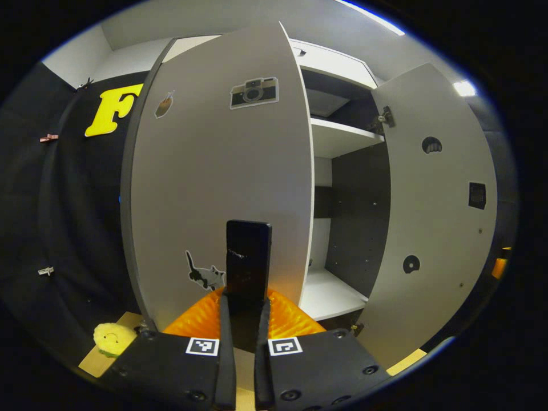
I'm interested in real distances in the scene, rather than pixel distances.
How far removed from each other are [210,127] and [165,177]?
85mm

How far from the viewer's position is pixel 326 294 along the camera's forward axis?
43.8 cm

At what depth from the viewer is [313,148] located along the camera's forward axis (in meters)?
0.50

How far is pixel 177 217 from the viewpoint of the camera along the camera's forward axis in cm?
17.9

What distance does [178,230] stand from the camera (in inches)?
7.04

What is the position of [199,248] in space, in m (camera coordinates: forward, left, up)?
(0.172, 0.076, -0.050)

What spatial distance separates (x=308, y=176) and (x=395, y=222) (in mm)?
312

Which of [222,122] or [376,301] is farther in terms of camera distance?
[376,301]

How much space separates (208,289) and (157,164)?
0.592 feet

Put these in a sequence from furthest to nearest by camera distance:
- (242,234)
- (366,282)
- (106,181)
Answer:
1. (106,181)
2. (366,282)
3. (242,234)

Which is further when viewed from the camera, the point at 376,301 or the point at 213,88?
the point at 376,301

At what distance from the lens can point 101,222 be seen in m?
0.46

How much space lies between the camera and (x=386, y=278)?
32.9 centimetres

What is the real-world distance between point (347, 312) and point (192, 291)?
1.217 ft

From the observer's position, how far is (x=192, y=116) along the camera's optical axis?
0.17 m

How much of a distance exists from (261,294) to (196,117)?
0.685 ft

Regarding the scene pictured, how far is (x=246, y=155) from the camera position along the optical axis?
0.16 meters

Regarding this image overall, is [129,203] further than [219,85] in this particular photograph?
Yes

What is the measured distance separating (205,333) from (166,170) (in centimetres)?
19.2

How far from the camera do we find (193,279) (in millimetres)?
176

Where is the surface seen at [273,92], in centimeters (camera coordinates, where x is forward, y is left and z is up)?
(15.2, -0.5, 12.9)

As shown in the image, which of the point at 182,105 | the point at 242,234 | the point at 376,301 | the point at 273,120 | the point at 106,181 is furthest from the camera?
the point at 106,181

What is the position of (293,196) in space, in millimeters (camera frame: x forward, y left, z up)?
(148, -16, 9)
